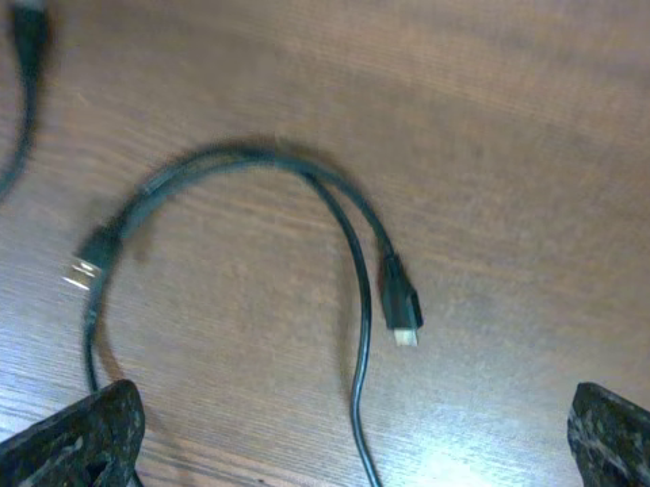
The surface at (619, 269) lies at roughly 0.251 m from the camera.
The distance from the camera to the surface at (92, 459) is 0.081 m.
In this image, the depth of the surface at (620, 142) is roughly 0.247 m.
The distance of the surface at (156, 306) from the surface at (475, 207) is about 0.195 m.
